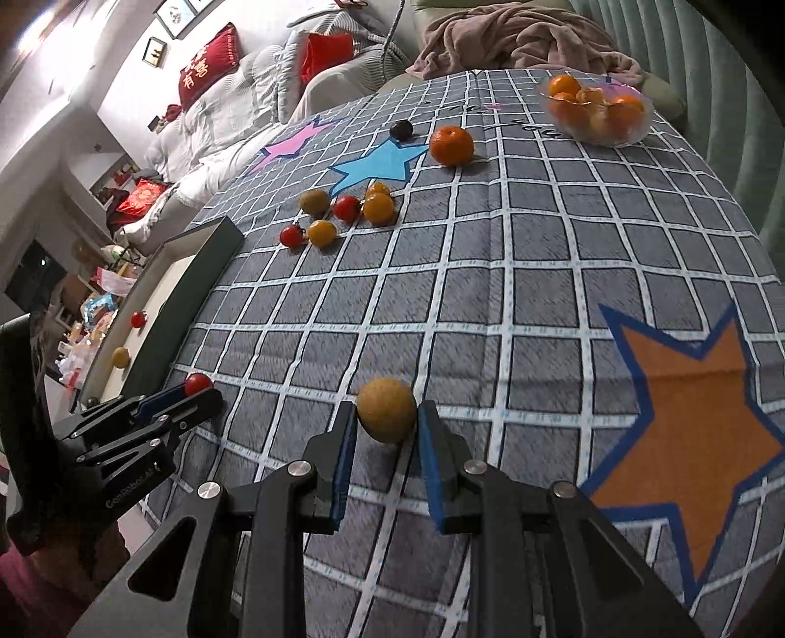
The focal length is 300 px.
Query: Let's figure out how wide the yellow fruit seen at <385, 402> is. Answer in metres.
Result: 0.023 m
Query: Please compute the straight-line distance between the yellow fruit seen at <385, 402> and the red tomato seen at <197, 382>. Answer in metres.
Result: 0.146 m
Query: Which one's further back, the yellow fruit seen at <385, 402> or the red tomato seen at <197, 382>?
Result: The red tomato
